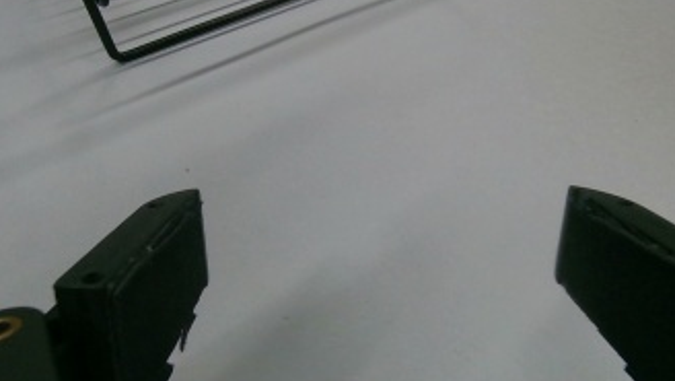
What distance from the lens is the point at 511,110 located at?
0.198 metres

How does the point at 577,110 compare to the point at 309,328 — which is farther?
the point at 577,110

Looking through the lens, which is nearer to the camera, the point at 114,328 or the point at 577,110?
the point at 114,328

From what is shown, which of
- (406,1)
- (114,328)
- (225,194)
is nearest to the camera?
(114,328)

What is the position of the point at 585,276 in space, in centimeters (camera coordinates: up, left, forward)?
(-1.7, -4.8, 8.7)

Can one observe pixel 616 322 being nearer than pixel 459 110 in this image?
Yes

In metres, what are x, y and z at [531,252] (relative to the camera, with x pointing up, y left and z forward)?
(-0.022, -0.068, 0.157)

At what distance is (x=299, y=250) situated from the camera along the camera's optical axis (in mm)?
151

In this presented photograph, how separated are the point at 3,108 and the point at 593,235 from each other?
0.699 ft

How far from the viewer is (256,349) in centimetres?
13.2

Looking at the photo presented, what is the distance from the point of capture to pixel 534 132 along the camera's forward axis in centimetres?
19.0

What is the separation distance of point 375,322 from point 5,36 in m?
0.213

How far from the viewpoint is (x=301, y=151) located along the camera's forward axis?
176 millimetres

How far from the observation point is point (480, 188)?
0.172m

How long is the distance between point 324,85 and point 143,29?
95 millimetres

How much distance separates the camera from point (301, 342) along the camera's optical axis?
0.439 feet

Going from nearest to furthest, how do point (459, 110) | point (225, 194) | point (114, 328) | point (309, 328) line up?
point (114, 328) < point (309, 328) < point (225, 194) < point (459, 110)

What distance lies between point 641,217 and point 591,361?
78 millimetres

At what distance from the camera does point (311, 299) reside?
5.59 inches

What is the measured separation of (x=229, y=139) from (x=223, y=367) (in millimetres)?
87

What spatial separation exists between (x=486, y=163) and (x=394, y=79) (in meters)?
0.058

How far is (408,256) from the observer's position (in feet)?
0.501

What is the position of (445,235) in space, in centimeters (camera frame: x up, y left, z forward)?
(-1.6, -3.8, 15.9)
